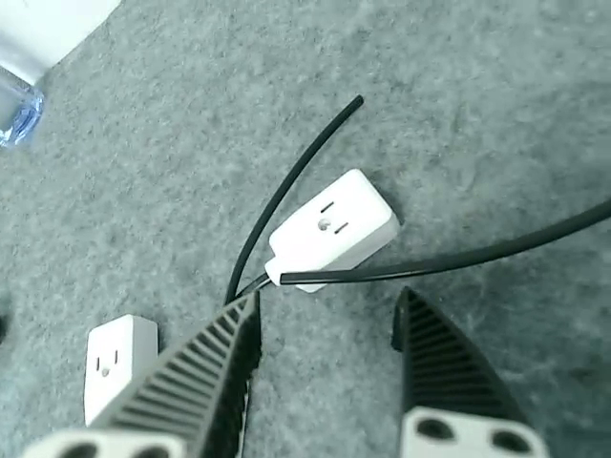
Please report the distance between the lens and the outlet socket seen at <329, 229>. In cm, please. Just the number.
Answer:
17.4
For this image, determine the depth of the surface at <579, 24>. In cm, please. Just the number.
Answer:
17.5
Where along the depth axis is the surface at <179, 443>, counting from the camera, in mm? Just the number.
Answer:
76
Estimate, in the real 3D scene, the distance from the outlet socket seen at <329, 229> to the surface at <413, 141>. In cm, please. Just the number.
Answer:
5.7
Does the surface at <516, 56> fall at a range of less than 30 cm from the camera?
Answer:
Yes
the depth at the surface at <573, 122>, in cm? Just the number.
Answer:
16.5
